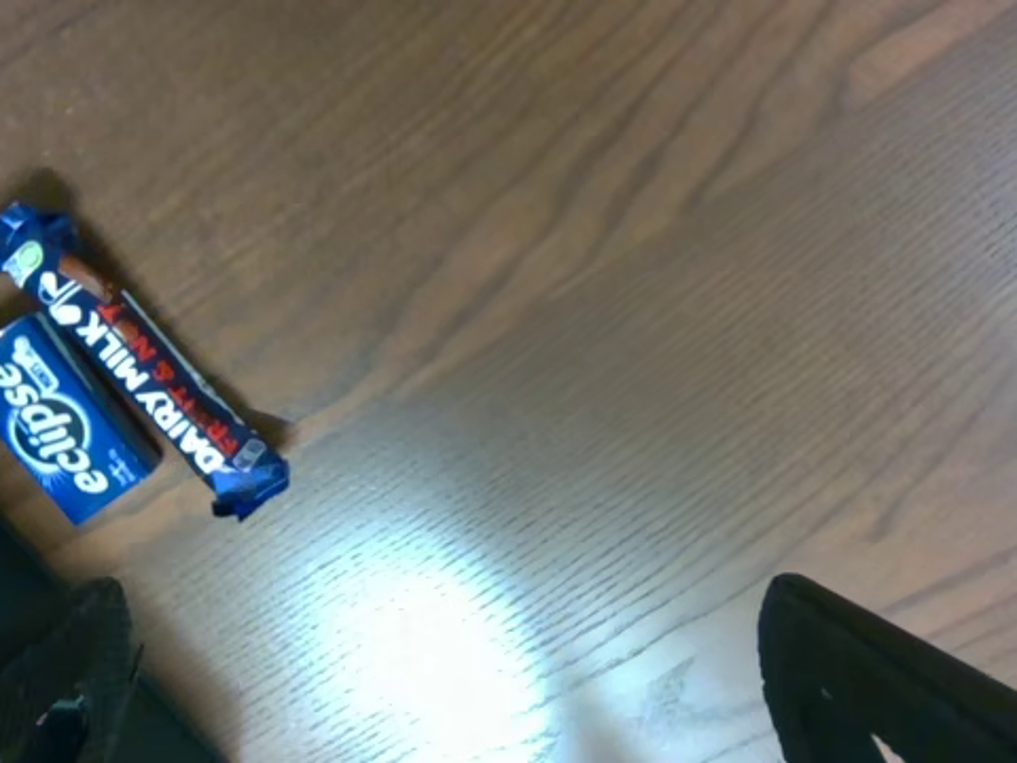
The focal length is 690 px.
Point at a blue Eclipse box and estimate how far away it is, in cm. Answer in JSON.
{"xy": [68, 433], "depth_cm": 26.5}
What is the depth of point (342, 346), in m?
0.288
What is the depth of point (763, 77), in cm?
27.8
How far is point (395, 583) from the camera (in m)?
0.308
